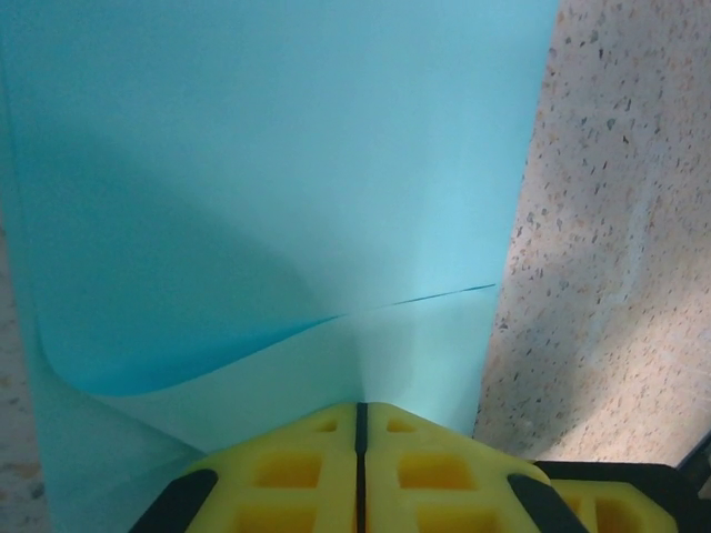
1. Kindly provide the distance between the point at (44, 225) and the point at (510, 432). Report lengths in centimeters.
Around 13.7 centimeters.
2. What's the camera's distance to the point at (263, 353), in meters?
Roughly 0.076 meters.
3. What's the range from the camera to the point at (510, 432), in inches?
That's 5.5 inches.
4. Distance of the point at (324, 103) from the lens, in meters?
Depth: 0.070 meters.
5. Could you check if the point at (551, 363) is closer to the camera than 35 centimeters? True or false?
true
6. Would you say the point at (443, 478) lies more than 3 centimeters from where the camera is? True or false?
true
